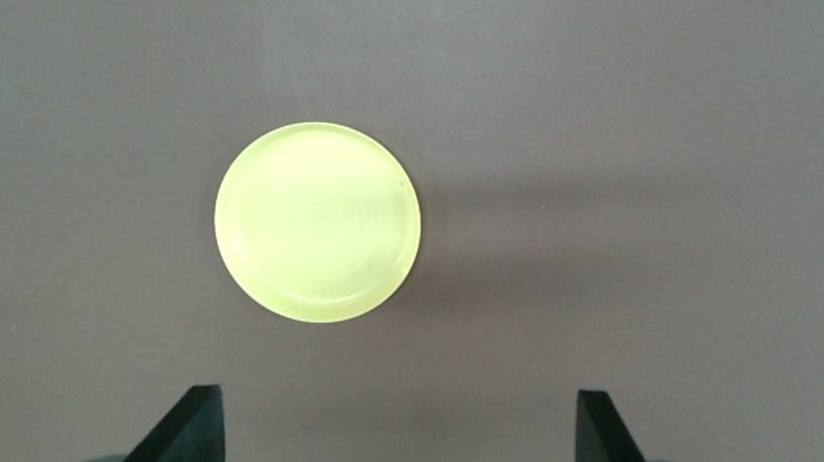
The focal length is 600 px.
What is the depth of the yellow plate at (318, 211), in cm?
54.7
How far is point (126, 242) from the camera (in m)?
0.560
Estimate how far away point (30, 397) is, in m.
0.579
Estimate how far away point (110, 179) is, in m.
0.552
